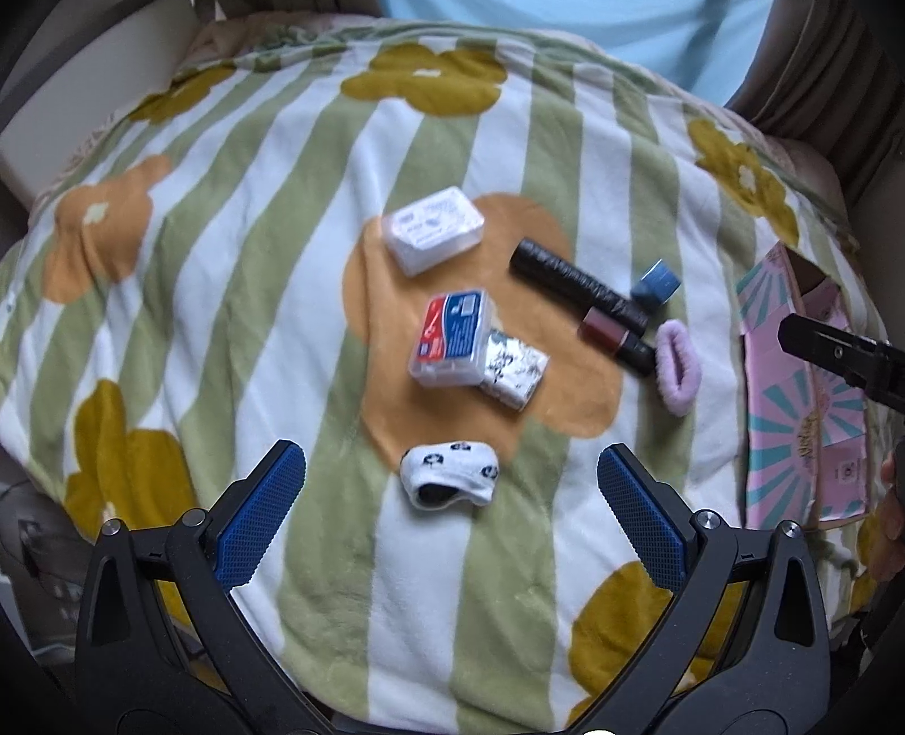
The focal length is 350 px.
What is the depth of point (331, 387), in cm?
26.7
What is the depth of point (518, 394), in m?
0.254
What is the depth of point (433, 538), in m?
0.218
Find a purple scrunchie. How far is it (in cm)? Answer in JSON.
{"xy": [679, 365], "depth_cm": 25.4}
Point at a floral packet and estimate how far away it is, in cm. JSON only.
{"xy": [518, 371], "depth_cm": 26.3}
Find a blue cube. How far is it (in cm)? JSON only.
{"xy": [655, 284], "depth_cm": 29.7}
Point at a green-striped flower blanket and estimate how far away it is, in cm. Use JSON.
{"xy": [283, 272], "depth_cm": 29.0}
